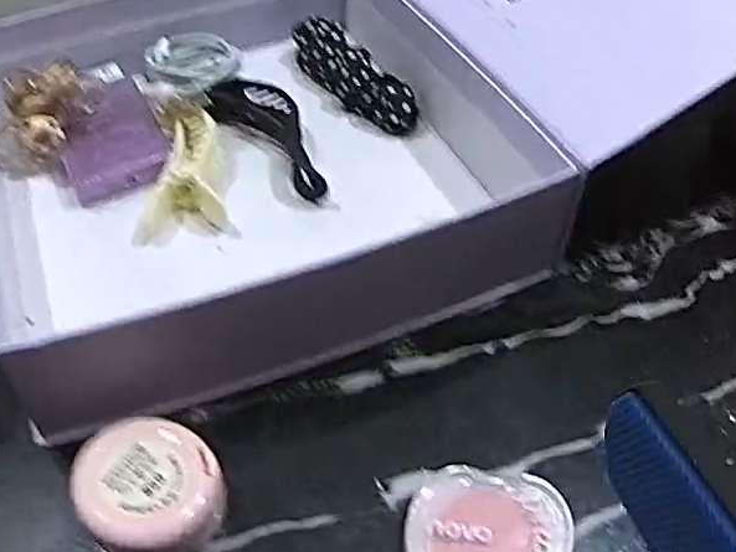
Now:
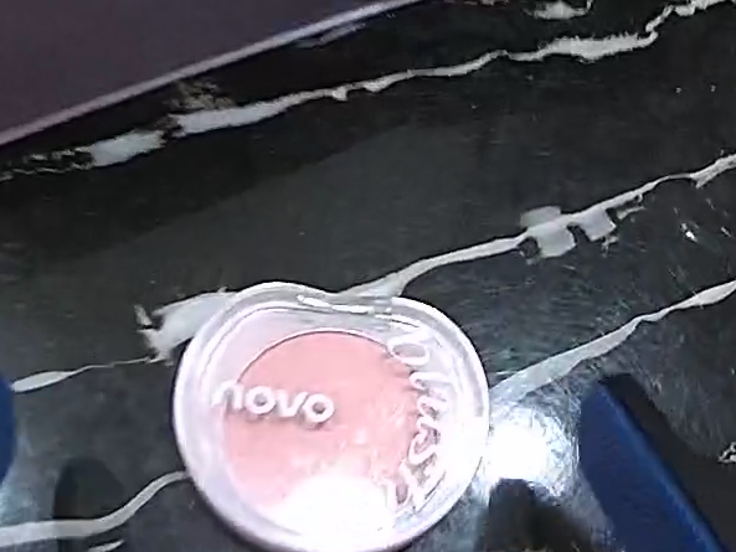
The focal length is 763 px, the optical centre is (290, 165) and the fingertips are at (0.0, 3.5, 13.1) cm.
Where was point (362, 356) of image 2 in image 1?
[507, 507]
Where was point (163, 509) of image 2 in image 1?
out of view
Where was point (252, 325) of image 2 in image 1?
[446, 489]
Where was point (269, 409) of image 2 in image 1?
[457, 535]
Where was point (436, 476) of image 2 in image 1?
out of view
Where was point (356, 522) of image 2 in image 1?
out of view
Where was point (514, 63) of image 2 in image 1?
[598, 325]
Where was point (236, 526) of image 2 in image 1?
out of view
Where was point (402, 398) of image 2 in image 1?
[527, 529]
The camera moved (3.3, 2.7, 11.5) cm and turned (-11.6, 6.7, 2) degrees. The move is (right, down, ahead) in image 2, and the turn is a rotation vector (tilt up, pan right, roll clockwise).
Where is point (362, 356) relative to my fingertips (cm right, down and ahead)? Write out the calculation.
Same point in image 1: (507, 507)
Lens distortion: too large to triangulate
Depth by eye ≈ 13.3 cm
Right of the camera = (x - centre x) × depth / focal length = (362 - 290) × 13.3 / 763 = 1.3 cm
Down from the camera = (y - centre y) × depth / focal length = (356 - 165) × 13.3 / 763 = 3.3 cm
From the fingertips = (right, down, depth) - fingertips = (1.3, 3.3, 13.3) - (0.0, 3.5, 13.1) = (1.3, -0.2, 0.2) cm
Between the fingers? yes
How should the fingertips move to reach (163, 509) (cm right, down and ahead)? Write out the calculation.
Same point in image 1: out of view, so can't triangulate
Depth by eye ≈ 12.3 cm
Right of the camera ≈ -2.2 cm
Down from the camera ≈ 6.0 cm
From the fingertips = (right, down, depth) - fingertips = (-2.2, 6.0, 12.3) - (0.0, 3.5, 13.1) = (-2.2, 2.5, -0.8) cm
Between the fingers? no
